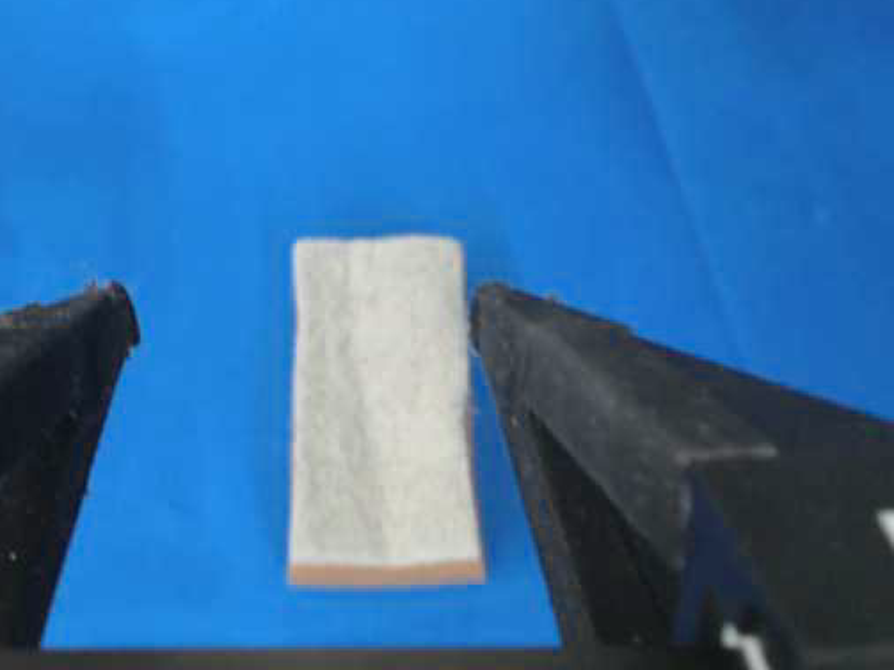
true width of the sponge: 53 mm
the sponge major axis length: 108 mm
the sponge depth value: 348 mm
